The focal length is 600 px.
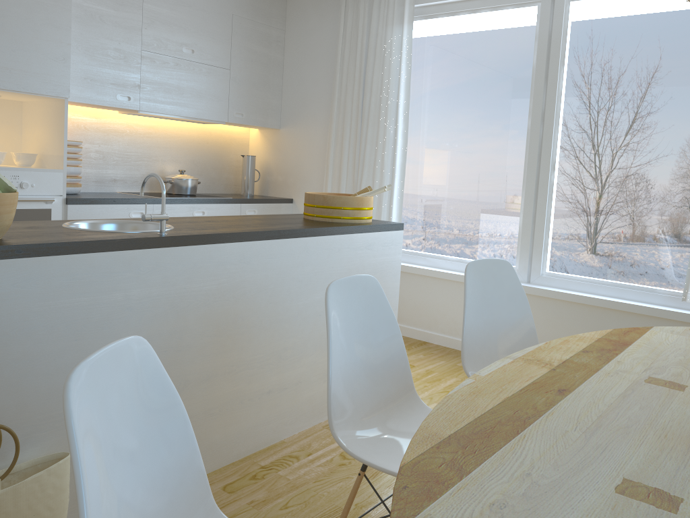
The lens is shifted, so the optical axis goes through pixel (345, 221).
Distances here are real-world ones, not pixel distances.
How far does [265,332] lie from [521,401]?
1396 millimetres

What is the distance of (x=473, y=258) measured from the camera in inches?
168

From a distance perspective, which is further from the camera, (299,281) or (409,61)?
(409,61)

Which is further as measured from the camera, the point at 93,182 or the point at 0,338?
the point at 93,182

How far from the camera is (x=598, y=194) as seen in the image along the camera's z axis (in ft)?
12.2

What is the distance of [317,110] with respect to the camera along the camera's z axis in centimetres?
500

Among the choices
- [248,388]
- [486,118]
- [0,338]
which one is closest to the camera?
[0,338]

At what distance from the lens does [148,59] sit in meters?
4.19

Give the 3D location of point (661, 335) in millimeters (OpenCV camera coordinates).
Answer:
(1069, 386, 2016)

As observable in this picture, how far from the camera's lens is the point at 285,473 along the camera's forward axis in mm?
2384

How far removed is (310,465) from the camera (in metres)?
2.46

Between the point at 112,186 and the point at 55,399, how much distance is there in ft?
9.57

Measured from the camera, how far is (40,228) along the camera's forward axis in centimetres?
209

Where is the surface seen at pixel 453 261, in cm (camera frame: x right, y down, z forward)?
(79, 29, 434)

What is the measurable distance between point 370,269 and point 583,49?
2.02m

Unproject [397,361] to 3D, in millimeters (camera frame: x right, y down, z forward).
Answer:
(168, 447, 1899)

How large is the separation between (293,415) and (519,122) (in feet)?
8.12

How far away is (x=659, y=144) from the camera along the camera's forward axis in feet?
11.5

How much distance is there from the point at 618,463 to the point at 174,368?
1.57 meters

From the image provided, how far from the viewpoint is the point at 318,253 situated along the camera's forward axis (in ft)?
8.99

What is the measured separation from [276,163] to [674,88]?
3.14 meters

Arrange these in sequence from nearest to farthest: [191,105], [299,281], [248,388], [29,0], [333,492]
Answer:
[333,492] → [248,388] → [299,281] → [29,0] → [191,105]

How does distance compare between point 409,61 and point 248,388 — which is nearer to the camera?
point 248,388
